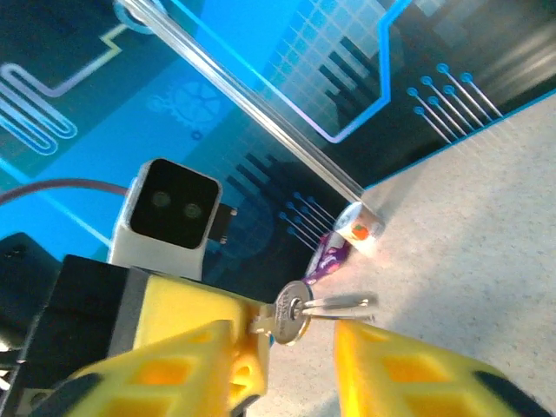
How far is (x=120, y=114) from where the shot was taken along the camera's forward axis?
783mm

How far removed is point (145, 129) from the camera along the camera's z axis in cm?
79.8

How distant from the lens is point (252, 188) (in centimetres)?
87.1

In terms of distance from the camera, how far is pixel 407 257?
51.6 centimetres

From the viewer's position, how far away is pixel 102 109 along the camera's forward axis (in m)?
0.769

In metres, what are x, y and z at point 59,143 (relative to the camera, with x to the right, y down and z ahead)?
(-0.467, -0.145, 0.715)

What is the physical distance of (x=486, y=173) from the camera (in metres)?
0.495

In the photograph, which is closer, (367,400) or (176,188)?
(367,400)

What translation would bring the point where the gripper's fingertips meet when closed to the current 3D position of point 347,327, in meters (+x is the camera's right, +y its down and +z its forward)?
(0.016, -0.006, -0.007)

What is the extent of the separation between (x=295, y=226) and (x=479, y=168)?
468mm

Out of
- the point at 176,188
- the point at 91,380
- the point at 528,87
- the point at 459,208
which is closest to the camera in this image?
the point at 91,380

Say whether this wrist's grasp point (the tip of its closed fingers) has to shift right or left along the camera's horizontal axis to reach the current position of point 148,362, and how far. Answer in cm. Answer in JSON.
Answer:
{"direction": "left", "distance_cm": 2.9}

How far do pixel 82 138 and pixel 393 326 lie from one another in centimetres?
72.0

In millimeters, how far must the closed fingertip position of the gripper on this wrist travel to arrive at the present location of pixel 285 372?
548

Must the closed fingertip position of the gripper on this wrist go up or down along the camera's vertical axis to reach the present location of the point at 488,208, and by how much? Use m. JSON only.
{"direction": "up", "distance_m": 0.040}

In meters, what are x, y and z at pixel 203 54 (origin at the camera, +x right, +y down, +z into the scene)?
(-0.195, -0.408, 0.875)

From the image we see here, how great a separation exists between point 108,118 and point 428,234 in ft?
2.333

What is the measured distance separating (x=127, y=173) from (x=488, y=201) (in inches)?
27.33

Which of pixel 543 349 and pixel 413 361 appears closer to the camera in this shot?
pixel 413 361

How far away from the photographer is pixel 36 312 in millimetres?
189

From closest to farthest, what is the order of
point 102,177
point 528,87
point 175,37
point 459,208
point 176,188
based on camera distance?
point 176,188 < point 459,208 < point 528,87 < point 102,177 < point 175,37

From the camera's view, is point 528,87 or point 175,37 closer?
point 528,87

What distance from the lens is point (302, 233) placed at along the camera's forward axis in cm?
89.4

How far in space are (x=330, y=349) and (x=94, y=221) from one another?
0.536 metres

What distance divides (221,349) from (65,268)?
0.100 m

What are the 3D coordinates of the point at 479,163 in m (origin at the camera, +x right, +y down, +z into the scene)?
(0.315, -0.076, 0.529)

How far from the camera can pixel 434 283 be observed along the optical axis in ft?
1.391
